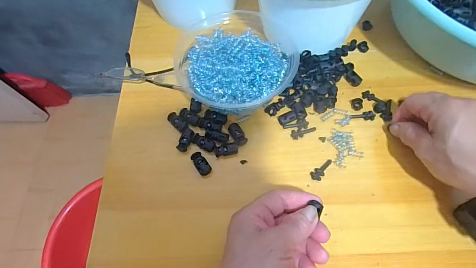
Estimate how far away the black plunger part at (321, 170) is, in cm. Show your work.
Endpoints: (310, 177), (332, 161)
True size ≈ 3.0 cm
Apparent size = sqrt((332 - 310)^2 + (177 - 161)^2) = 27 px
Focal length ≈ 290 px
Depth = focal length * true size / apparent size = 290 * 3.0 / 27 = 32.2 cm
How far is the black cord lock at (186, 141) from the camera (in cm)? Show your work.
Endpoints: (190, 128), (181, 152)
True size ≈ 2.9 cm
Apparent size = sqrt((190 - 181)^2 + (152 - 128)^2) = 26 px
Depth = focal length * true size / apparent size = 290 * 2.9 / 26 = 32.3 cm
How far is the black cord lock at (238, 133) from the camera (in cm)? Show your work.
Endpoints: (230, 123), (244, 144)
True size ≈ 2.9 cm
Apparent size = sqrt((244 - 230)^2 + (144 - 123)^2) = 25 px
Depth = focal length * true size / apparent size = 290 * 2.9 / 25 = 33.6 cm
